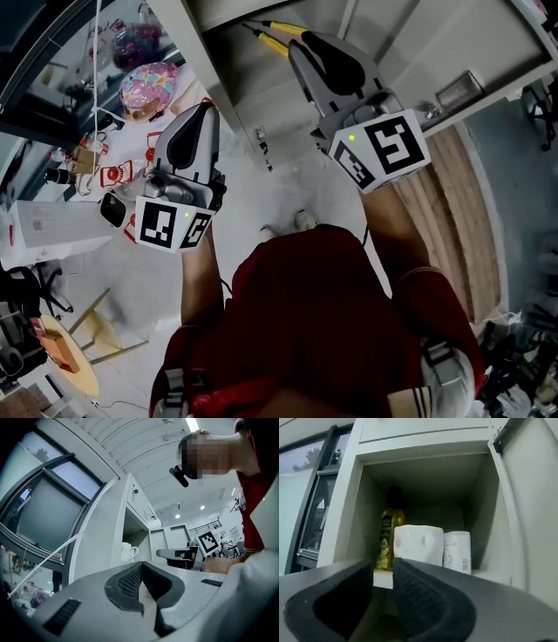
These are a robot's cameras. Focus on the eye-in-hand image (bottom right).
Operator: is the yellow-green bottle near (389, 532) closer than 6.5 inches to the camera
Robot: No.
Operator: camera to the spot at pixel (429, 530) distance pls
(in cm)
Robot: 26.1 centimeters, roughly.
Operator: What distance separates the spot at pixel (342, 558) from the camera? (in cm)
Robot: 21.0 centimeters.
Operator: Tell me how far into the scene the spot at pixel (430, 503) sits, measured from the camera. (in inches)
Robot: The camera is 21.8 inches from the spot at pixel (430, 503).
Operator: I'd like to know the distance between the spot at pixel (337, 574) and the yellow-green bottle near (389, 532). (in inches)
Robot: Best guess: 9.6 inches.
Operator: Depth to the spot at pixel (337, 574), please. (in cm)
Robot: Close to 7.9 centimeters.
